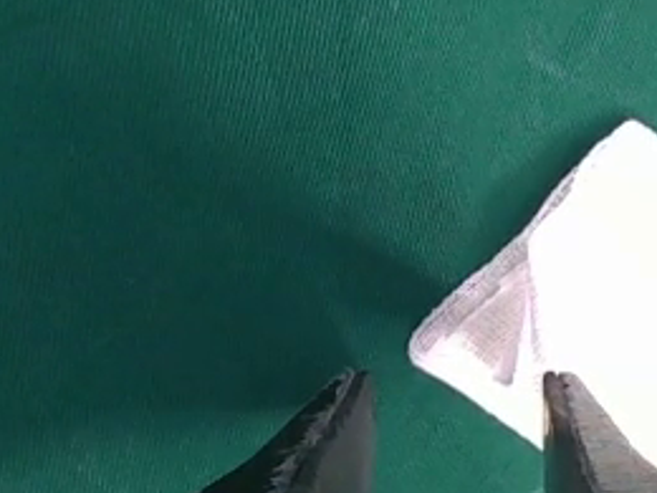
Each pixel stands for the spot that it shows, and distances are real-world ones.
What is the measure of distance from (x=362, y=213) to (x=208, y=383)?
1.34 inches

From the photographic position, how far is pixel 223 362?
151 mm

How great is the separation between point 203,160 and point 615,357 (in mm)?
84

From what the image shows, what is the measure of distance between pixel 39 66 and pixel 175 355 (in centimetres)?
4.6

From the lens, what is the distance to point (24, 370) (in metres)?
0.14

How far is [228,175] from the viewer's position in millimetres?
139

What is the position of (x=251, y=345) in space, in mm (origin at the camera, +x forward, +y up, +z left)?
(151, -15, 11)

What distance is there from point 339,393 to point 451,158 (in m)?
0.04

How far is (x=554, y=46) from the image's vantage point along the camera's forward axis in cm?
14.4

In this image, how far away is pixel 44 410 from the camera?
147mm

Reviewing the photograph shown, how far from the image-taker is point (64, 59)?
12.6 centimetres

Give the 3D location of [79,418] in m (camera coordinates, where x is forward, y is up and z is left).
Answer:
(0.149, -0.024, 0.034)

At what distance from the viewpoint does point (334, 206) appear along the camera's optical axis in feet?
0.48

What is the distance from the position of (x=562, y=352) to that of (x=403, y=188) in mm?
46

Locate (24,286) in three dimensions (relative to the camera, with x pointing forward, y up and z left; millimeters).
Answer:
(138, -5, 39)

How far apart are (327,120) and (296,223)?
0.052ft

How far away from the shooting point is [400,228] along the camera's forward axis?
150 mm

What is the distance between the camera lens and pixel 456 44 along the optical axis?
0.455 ft
